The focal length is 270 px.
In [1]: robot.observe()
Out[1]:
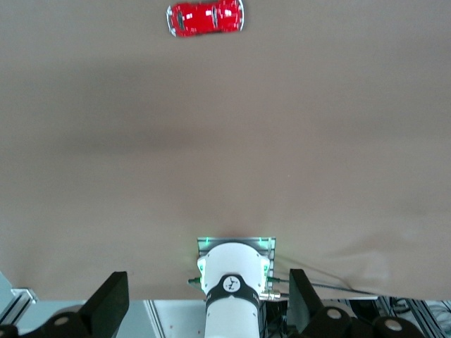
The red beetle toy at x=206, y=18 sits 40.7 cm from the camera.
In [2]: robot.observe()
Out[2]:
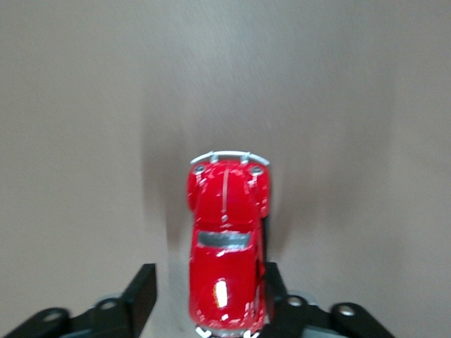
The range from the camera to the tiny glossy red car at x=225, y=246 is 12.8 cm.
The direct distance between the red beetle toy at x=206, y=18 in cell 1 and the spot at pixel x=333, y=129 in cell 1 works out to 29.5 cm.
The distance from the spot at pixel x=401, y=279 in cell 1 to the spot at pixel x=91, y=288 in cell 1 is 88.7 cm.
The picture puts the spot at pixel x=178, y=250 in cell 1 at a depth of 70.4 cm.
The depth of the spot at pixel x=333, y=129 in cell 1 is 51.4 cm.
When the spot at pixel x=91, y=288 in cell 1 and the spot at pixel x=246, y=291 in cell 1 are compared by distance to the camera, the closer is the spot at pixel x=246, y=291 in cell 1.
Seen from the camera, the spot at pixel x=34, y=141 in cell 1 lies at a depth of 54.2 cm.
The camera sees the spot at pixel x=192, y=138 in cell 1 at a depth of 53.1 cm.
